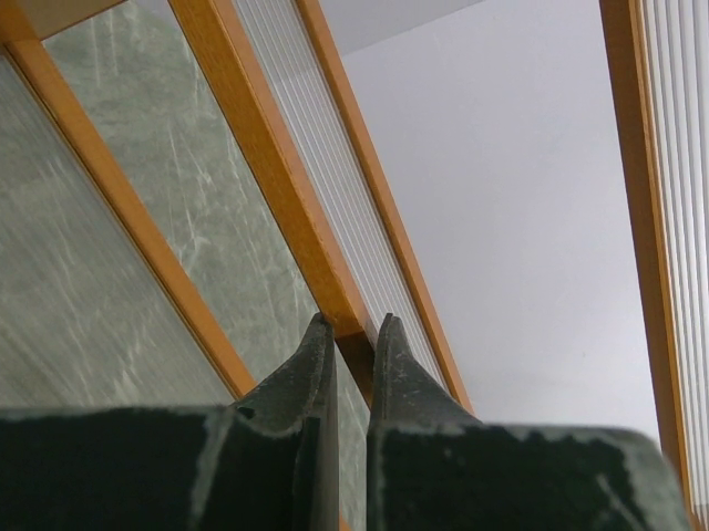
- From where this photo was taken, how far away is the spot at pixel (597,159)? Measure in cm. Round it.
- The spot at pixel (597,159) sits about 55cm away.
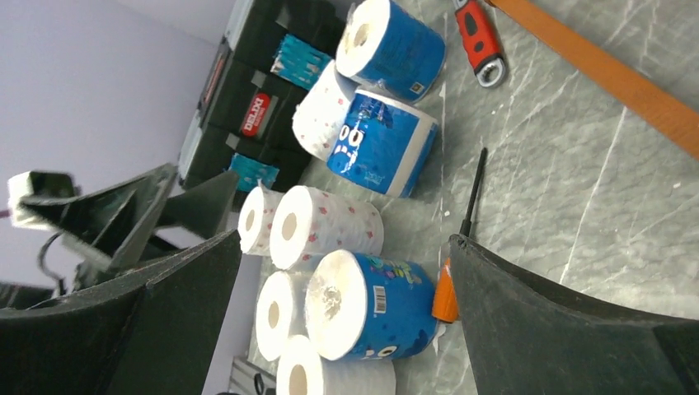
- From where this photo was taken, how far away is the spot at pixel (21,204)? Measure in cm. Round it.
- The spot at pixel (21,204) sits about 27cm away.
